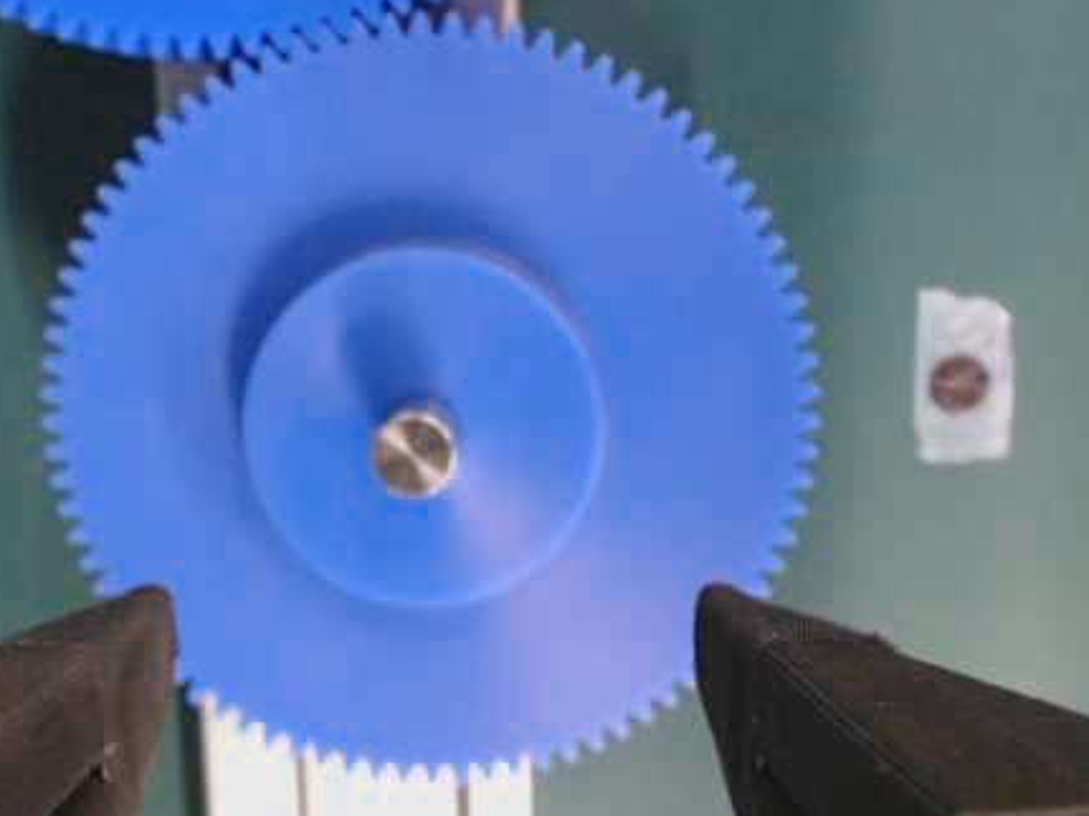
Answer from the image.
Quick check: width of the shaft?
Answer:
0.012 m.
